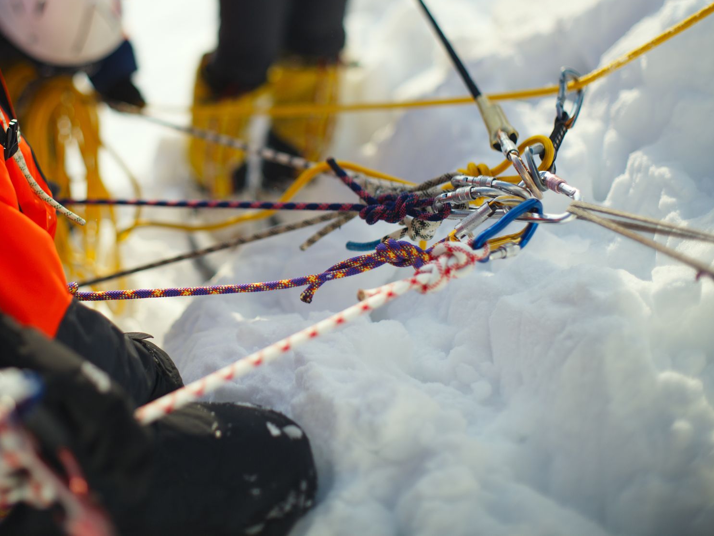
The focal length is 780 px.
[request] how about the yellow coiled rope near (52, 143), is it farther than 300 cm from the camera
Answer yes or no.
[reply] no
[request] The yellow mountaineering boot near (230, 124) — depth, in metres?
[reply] about 1.762 m
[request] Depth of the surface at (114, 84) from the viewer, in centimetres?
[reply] about 161.2 cm
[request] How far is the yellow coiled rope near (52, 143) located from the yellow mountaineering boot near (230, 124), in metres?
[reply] about 0.399 m
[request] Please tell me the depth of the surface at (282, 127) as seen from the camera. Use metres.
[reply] about 1.793 m
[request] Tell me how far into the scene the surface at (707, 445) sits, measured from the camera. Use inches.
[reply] about 32.3 in
